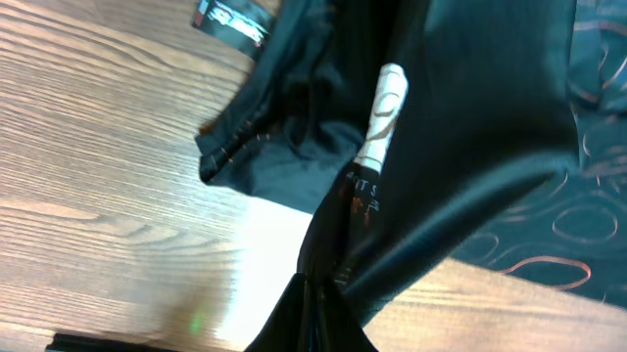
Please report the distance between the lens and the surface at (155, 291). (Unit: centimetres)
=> approximately 33.5 centimetres
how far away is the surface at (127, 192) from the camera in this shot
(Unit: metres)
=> approximately 0.266 metres
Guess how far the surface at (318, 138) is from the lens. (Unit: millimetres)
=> approximately 219 millimetres
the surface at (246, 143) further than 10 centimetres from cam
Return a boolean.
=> true
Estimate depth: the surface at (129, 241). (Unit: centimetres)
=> approximately 29.5 centimetres
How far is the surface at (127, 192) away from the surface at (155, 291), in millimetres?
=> approximately 130 millimetres
